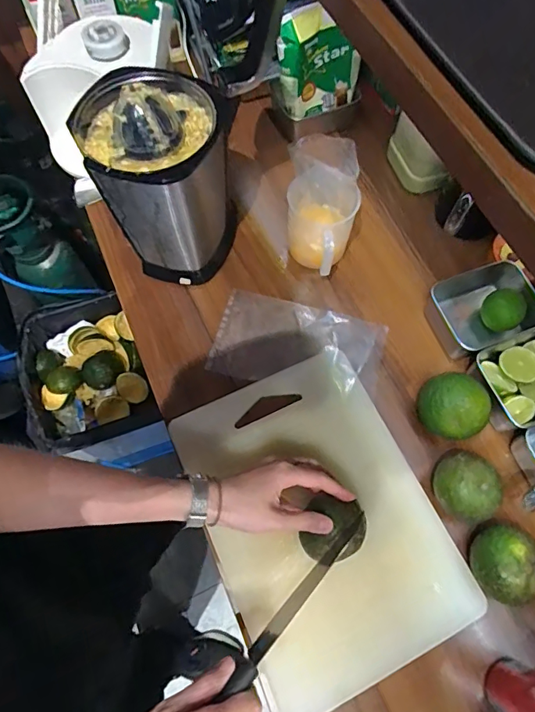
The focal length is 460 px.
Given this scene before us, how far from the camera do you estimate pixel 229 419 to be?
588 millimetres

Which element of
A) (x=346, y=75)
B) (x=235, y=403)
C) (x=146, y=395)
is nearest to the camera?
(x=235, y=403)

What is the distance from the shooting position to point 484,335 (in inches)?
25.21

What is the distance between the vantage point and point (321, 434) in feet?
1.896

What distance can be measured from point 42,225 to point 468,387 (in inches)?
35.71

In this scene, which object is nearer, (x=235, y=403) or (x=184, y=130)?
(x=184, y=130)

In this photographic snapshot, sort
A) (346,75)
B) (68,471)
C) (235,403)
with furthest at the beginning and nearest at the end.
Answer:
1. (346,75)
2. (235,403)
3. (68,471)

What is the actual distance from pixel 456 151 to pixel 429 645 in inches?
23.46

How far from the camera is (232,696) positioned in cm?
36.1

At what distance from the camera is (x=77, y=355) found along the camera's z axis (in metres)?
1.118

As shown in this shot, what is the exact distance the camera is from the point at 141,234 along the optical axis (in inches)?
22.64

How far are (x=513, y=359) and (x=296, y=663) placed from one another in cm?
44.3

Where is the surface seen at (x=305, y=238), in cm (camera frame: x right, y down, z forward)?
(5.3, -16.1, 62.0)

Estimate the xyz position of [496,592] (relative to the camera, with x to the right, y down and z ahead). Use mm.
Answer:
(241, 248, 479)

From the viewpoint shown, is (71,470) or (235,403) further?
(235,403)

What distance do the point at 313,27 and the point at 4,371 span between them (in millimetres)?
988

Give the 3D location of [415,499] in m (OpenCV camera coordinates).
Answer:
(0.178, 0.171, 0.548)

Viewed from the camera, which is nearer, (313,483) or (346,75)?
(313,483)

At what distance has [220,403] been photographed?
59.6cm

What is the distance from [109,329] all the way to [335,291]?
0.709 metres

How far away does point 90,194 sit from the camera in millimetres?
547

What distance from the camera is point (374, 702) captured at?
478 millimetres

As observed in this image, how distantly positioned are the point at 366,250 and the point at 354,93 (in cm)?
27.3
